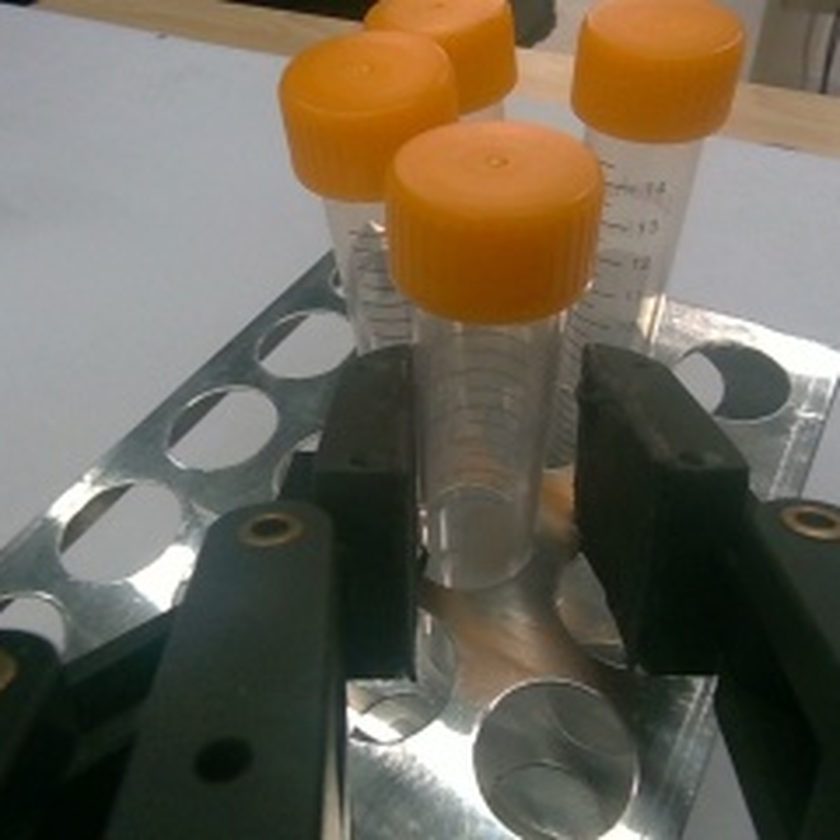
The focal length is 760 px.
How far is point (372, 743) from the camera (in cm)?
9.0
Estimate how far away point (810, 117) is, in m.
0.375
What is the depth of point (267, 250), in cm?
29.2
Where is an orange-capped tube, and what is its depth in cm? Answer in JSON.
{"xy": [491, 183], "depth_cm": 6.2}
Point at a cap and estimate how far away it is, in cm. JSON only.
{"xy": [659, 43], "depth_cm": 9.3}
